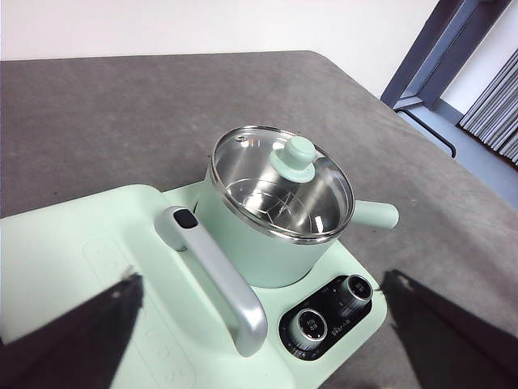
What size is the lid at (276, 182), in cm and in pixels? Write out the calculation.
Physical span ≈ 15.3 cm
Opposite edges: (211, 159), (353, 210)
Apparent span = sqrt((353 - 211)^2 + (210 - 159)^2) = 151 px
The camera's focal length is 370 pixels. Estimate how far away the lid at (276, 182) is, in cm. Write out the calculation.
Distance from the camera = focal length * physical span / apparent span = 370 * 15.3 / 151 = 37.5 cm
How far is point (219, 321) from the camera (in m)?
0.30
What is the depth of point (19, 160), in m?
0.45
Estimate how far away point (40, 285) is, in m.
0.28
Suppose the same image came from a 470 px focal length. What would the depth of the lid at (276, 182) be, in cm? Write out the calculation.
Distance from the camera = focal length * physical span / apparent span = 470 * 15.3 / 151 = 47.6 cm
